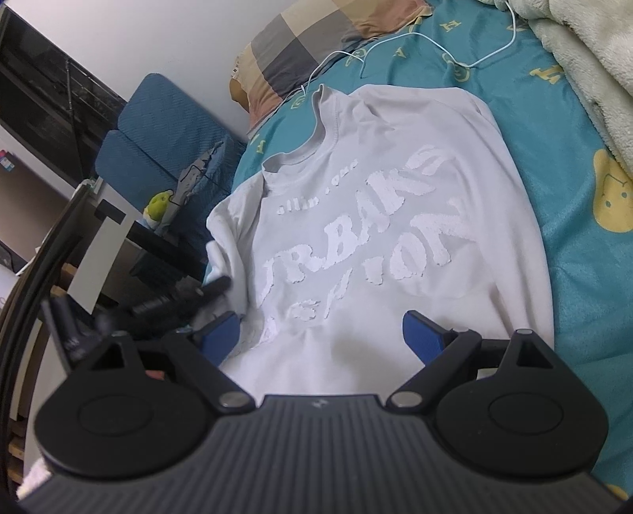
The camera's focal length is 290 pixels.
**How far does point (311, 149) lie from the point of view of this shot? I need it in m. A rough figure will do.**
Depth: 0.46 m.

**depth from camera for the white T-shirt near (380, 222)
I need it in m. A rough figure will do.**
Roughly 0.26 m.

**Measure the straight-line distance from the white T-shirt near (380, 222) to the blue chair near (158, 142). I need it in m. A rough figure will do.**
roughly 1.37 m

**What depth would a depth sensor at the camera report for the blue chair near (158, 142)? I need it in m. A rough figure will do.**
The blue chair near (158, 142) sits about 1.22 m away.

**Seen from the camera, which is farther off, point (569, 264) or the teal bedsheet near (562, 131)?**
The teal bedsheet near (562, 131) sits farther back.

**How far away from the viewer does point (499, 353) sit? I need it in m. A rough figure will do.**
Looks like 0.08 m.

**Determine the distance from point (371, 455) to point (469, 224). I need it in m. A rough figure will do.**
0.19 m

